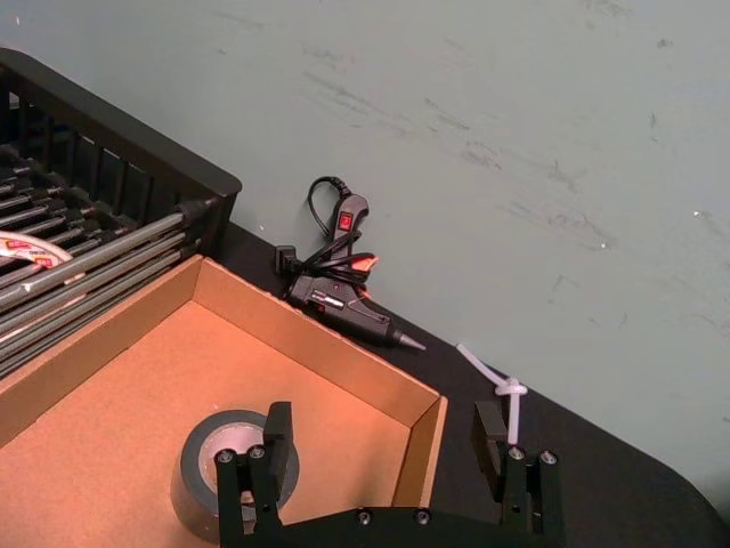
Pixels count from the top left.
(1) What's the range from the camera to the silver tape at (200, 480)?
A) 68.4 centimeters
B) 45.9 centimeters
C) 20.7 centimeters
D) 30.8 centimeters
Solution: C) 20.7 centimeters
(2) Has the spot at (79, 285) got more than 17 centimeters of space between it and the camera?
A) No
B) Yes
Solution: B) Yes
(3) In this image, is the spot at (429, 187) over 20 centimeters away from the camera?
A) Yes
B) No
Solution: A) Yes
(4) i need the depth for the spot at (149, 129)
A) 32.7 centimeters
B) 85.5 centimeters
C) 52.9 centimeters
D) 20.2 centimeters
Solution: A) 32.7 centimeters
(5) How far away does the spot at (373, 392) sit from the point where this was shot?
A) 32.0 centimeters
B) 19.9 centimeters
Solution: A) 32.0 centimeters
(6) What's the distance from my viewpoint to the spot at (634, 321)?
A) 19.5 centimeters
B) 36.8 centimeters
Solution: B) 36.8 centimeters
